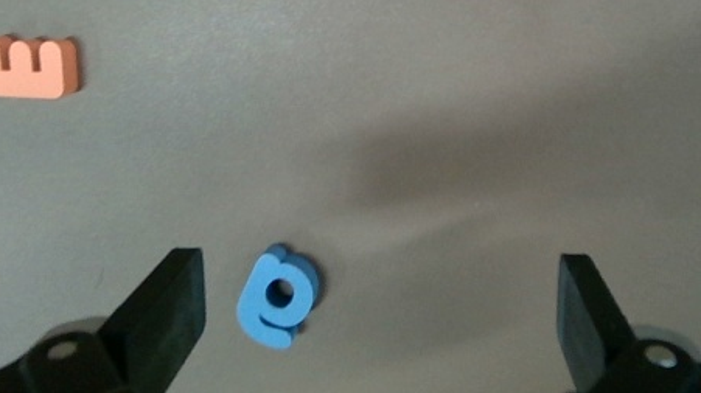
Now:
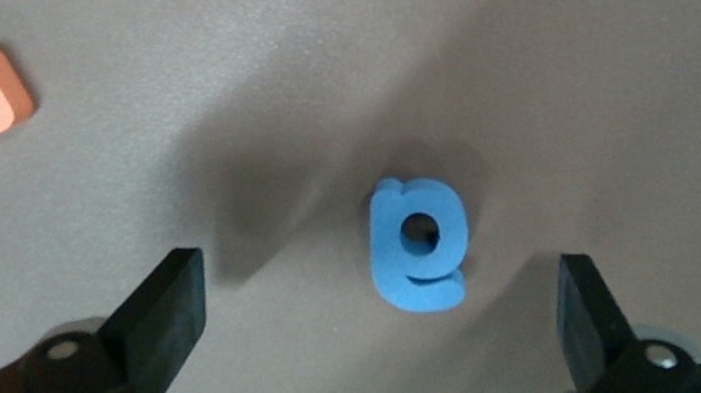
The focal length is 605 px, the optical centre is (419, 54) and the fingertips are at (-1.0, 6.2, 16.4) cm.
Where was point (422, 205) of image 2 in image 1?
[289, 275]
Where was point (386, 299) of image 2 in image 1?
[243, 328]
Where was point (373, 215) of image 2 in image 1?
[255, 268]
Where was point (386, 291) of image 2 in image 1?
[244, 322]
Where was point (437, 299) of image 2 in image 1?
[273, 339]
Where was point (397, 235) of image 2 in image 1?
[265, 288]
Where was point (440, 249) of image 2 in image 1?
[289, 308]
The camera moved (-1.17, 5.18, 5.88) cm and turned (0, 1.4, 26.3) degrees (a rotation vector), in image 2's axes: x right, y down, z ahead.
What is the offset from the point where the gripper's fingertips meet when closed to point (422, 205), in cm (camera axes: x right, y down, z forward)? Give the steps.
Same point in image 1: (289, 275)
Lens distortion: small
With the camera's turn undone = (289, 275) rotated by (0, -1.4, -26.3) degrees = (386, 314)
Disparity in y = 314 - 205 = 109 px
Pixels from centre = 314 - 54 = 260 px
Depth = (focal length * move down - pixels from centre * move ahead) / disparity = (605 * 5.18 - 260 * 5.88) / 109 = (3133.9 - 1528.8) / 109 = 1605.1 / 109 = 14.7 cm
Right of the camera = (x - centre x) * depth / focal length = (422 - 419) * 14.7 / 605 = 0.1 cm
Down from the camera = (y - centre y) * depth / focal length = (205 - 54) * 14.7 / 605 = 3.7 cm
Offset = (right, down, depth) - fingertips = (0.1, 3.7, 14.7) - (-1.0, 6.2, 16.4) = (1.1, -2.5, -1.7) cm
Between the fingers? no
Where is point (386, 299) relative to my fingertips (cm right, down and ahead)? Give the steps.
Same point in image 1: (243, 328)
Lens distortion: small
With the camera's turn undone = (243, 328) rotated by (0, -1.4, -26.3) degrees = (368, 382)
Disparity in y = 382 - 299 = 83 px
Pixels from centre = 382 - 54 = 328 px
Depth = (focal length * move down - pixels from centre * move ahead) / disparity = (605 * 5.18 - 328 * 5.88) / 83 = (3133.9 - 1928.64) / 83 = 1205.26 / 83 = 14.5 cm
Right of the camera = (x - centre x) * depth / focal length = (386 - 419) * 14.5 / 605 = -0.8 cm
Down from the camera = (y - centre y) * depth / focal length = (299 - 54) * 14.5 / 605 = 5.9 cm
Offset = (right, down, depth) - fingertips = (-0.8, 5.9, 14.5) - (-1.0, 6.2, 16.4) = (0.2, -0.3, -1.9) cm
Between the fingers? yes
